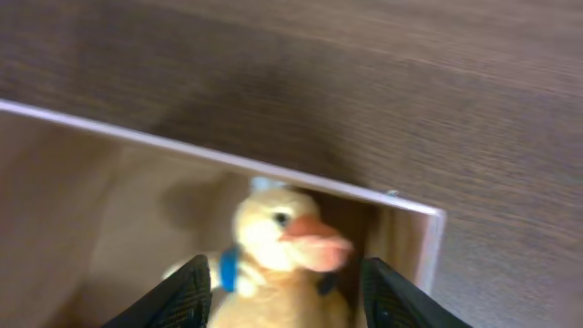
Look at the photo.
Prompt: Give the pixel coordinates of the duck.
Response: column 274, row 246

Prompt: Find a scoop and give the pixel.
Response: No scoop in view

